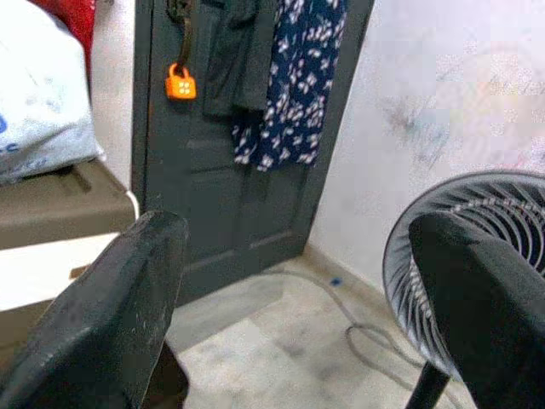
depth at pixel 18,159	344 mm
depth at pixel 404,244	440 mm
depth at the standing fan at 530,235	371 mm
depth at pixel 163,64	757 mm
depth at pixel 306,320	1167 mm
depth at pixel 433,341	426 mm
